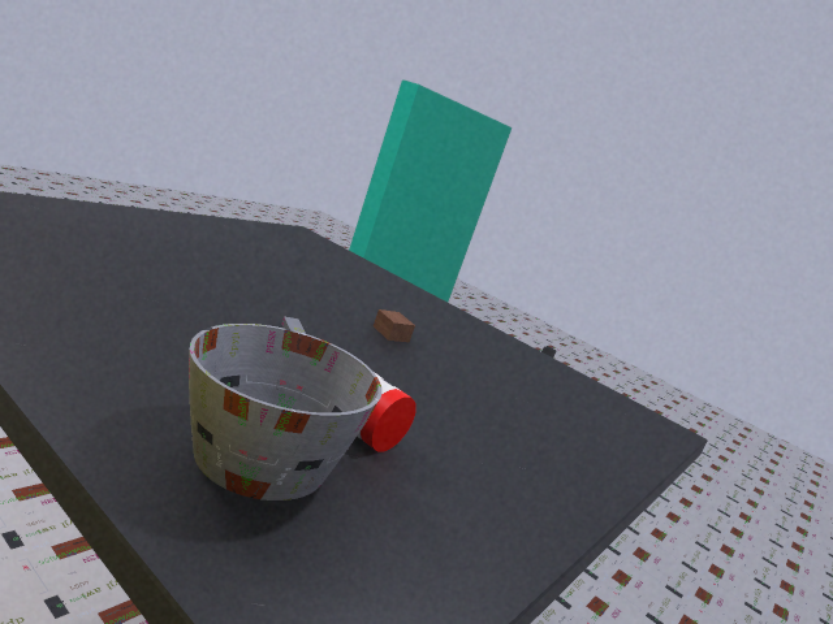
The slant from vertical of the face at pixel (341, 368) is 11 degrees.
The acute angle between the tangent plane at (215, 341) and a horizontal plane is 80 degrees.
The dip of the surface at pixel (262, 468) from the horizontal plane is 75 degrees.
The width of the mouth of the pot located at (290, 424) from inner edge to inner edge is 14.2 centimetres.
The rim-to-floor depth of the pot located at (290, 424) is 8.2 centimetres.
